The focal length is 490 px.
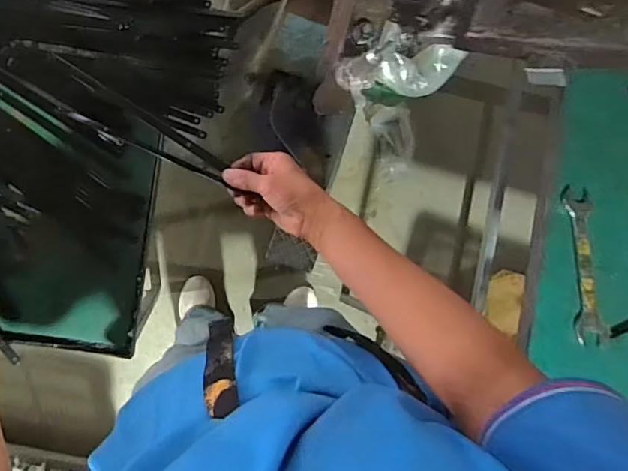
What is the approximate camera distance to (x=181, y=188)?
1.41m

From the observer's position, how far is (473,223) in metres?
1.64

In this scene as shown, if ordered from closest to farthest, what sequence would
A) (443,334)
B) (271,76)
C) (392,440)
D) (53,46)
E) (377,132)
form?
(392,440) → (443,334) → (53,46) → (271,76) → (377,132)

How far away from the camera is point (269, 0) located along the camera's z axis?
110.7 cm

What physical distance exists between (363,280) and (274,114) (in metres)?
0.88

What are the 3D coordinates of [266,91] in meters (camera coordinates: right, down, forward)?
(-0.139, -0.410, 1.353)

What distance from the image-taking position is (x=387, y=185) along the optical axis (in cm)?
157.8

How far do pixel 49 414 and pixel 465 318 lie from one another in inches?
53.33

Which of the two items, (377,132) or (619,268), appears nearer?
(619,268)

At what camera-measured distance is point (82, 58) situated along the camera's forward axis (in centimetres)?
62.9

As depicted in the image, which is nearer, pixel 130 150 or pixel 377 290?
pixel 377 290

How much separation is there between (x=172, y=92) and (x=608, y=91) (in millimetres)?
616

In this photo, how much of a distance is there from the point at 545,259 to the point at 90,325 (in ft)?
2.05

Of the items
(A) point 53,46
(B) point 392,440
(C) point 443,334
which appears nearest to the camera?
(B) point 392,440

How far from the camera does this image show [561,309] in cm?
74.4

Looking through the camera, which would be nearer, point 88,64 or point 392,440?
point 392,440

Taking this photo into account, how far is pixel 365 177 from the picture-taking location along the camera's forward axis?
61.56 inches

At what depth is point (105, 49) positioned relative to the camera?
638mm

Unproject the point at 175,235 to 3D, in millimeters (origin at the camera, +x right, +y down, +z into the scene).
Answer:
(-421, -1, 1427)

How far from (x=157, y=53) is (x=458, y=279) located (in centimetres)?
121.8

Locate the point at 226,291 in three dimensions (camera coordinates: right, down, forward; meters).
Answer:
(-0.267, 0.161, 1.456)

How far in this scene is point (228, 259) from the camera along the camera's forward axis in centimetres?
145.9

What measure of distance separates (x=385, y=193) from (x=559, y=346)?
89.1cm
